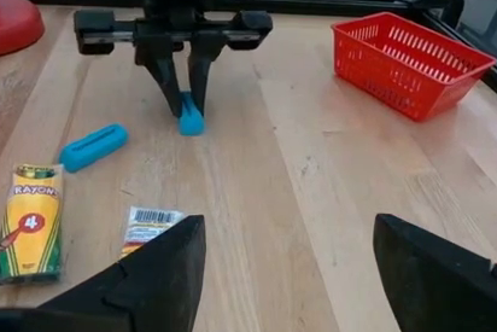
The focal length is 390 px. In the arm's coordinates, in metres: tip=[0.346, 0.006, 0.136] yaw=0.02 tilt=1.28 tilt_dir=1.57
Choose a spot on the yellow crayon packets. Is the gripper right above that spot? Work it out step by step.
Yellow crayon packets: pixel (28, 221)
Where the gripper would land: below the picture
Error right in the picture ~ -0.144 m
Error up in the picture ~ 0.096 m
Picture right, in the arm's axes = (cos(yaw), sin(yaw)) = (cos(0.02), sin(0.02)) = (1.000, 0.020)
Picture up, in the arm's axes = (-sin(yaw), cos(yaw)) = (-0.020, 1.000)
Move = error right * picture right + error up * picture up = -0.144 * (1.000, 0.020) + 0.096 * (-0.020, 1.000) = (-0.146, 0.093) m
Goal = tip + move = (0.346, 0.006) + (-0.146, 0.093) = (0.200, 0.099) m
Distance to move = sqrt((-0.146)**2 + 0.093**2) = 0.173 m
Lined up (within 0.02 m)? 0.173 >= 0.02, so no
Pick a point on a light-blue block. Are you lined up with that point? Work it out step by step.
Light-blue block: pixel (191, 120)
Where the gripper would land: below the picture
Error right in the picture ~ -0.059 m
Error up in the picture ~ 0.233 m
Picture right, in the arm's axes = (cos(yaw), sin(yaw)) = (cos(0.02), sin(0.02)) = (1.000, 0.020)
Picture up, in the arm's axes = (-sin(yaw), cos(yaw)) = (-0.020, 1.000)
Move = error right * picture right + error up * picture up = -0.059 * (1.000, 0.020) + 0.233 * (-0.020, 1.000) = (-0.064, 0.232) m
Goal = tip + move = (0.346, 0.006) + (-0.064, 0.232) = (0.282, 0.238) m
Distance to move = sqrt((-0.064)**2 + 0.232**2) = 0.241 m
Lined up (within 0.02 m)? 0.241 >= 0.02, so no
